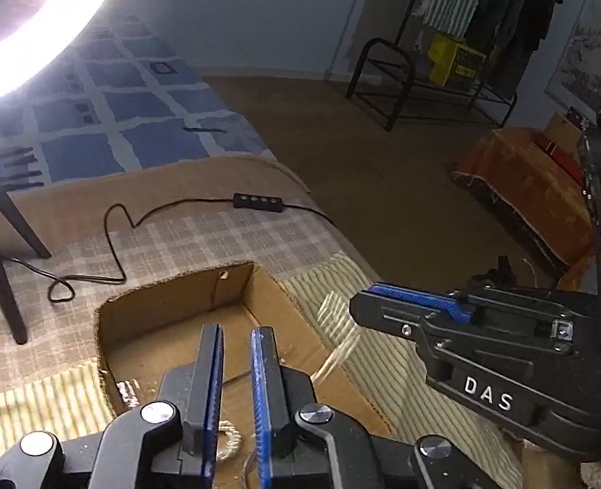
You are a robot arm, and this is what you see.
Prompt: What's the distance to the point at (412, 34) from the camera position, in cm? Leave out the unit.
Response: 209.9

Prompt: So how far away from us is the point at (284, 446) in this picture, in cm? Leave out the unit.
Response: 7.3

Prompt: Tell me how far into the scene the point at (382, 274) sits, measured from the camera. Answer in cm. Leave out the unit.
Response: 106.0

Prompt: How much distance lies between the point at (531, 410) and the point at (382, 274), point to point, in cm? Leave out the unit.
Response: 97.3

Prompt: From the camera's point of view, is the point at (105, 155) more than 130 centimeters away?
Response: No

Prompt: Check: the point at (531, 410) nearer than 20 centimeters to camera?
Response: Yes

